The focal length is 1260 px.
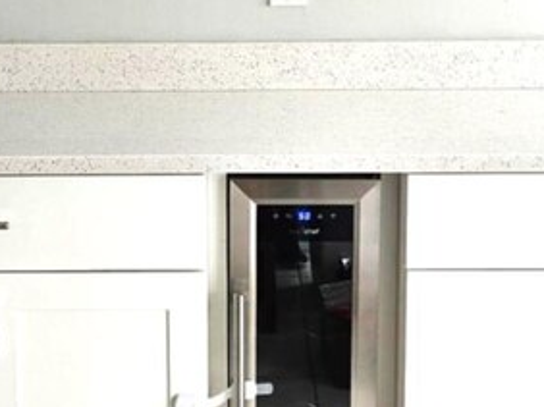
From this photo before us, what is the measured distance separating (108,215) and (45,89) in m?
0.61

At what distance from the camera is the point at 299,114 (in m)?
2.04

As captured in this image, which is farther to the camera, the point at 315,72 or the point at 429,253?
the point at 315,72

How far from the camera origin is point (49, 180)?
177cm

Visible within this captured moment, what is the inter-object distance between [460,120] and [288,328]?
0.44m

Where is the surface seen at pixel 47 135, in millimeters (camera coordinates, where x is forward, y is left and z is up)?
(1902, 335, 101)

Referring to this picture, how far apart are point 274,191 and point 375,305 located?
0.76 ft

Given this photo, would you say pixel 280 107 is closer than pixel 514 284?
No

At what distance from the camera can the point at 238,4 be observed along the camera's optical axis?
7.57 ft

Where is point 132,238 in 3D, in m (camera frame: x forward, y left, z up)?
(1.80, 0.20, -0.05)

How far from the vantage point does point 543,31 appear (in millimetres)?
2305

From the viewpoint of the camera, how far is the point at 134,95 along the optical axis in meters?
2.28

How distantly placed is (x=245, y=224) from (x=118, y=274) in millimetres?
195

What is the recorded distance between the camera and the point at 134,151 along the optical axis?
1784mm

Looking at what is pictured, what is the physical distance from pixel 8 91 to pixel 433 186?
911 millimetres

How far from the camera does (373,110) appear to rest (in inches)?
82.5

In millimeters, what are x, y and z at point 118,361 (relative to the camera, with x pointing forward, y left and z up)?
(1839, 222, -229)

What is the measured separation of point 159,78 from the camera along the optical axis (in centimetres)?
231

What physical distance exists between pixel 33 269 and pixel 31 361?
14cm

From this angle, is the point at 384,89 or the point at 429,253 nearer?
the point at 429,253

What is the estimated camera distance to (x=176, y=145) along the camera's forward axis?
1.82 m
